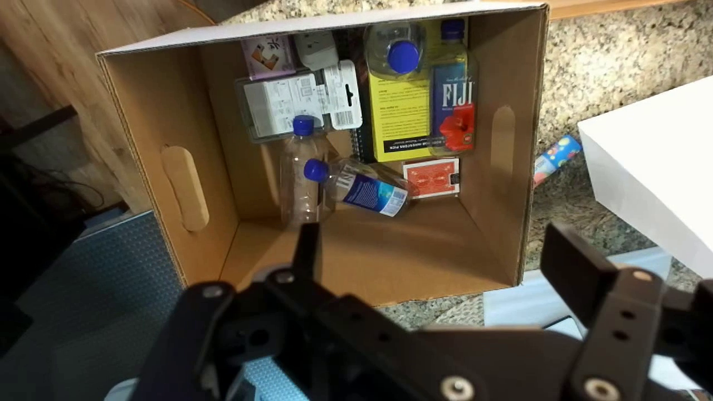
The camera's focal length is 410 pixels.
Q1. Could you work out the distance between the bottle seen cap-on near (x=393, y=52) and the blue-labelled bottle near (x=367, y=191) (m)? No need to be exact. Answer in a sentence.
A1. Between the bottle seen cap-on near (x=393, y=52) and the blue-labelled bottle near (x=367, y=191), the distance is 0.27 m.

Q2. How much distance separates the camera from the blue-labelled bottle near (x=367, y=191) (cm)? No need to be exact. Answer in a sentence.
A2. The camera sees the blue-labelled bottle near (x=367, y=191) at a depth of 63 cm.

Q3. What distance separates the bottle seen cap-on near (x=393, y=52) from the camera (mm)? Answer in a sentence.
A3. The bottle seen cap-on near (x=393, y=52) is at a depth of 393 mm.

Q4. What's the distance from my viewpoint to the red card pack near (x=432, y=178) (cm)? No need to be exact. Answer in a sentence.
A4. In camera coordinates, the red card pack near (x=432, y=178) has a depth of 68 cm.

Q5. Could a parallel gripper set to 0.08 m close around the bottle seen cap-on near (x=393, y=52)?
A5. yes

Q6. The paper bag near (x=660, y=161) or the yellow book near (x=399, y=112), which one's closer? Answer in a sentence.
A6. Between the yellow book near (x=399, y=112) and the paper bag near (x=660, y=161), the one closer to the camera is the paper bag.

